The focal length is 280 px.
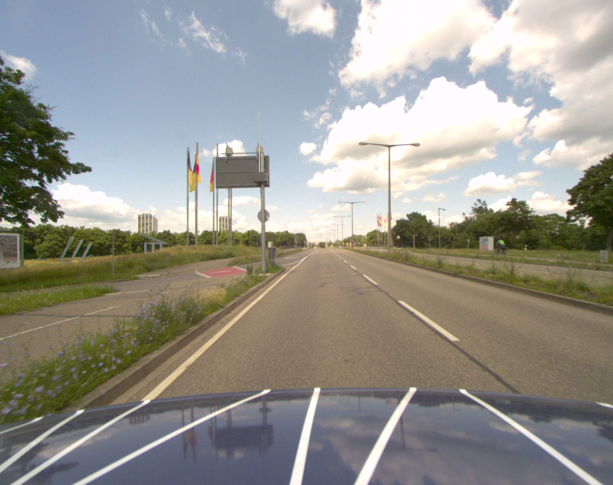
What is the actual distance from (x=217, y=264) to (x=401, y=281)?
20135 millimetres

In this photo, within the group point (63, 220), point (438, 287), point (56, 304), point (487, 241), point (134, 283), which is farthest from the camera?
point (487, 241)

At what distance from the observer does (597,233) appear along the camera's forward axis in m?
53.5

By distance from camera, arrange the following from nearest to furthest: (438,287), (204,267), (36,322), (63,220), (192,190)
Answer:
(36,322) < (438,287) < (63,220) < (204,267) < (192,190)

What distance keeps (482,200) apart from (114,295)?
83.0 meters

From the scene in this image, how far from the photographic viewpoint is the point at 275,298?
8.89 metres

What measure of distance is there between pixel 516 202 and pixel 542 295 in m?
54.8

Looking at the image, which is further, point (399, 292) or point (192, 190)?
point (192, 190)

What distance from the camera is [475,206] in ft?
242

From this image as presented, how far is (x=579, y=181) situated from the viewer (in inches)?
1541

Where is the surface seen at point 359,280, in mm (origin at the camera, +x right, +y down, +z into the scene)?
(2296, 1629, 11986)

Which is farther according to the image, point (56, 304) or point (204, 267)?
point (204, 267)

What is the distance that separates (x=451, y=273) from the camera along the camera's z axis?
1134 centimetres

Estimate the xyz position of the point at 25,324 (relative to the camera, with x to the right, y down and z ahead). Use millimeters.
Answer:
(-5558, 1631, 5849)

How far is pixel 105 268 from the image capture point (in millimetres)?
20779

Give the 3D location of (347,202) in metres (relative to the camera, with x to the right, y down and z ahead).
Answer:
(8.82, -8.37, 59.24)

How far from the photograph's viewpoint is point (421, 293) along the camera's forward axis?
341 inches

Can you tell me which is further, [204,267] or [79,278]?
[204,267]

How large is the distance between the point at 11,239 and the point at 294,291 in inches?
2138

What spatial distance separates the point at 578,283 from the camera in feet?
21.9

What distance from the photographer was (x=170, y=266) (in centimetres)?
2450

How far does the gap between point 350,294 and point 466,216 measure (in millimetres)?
76673

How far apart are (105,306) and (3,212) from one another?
1304 centimetres
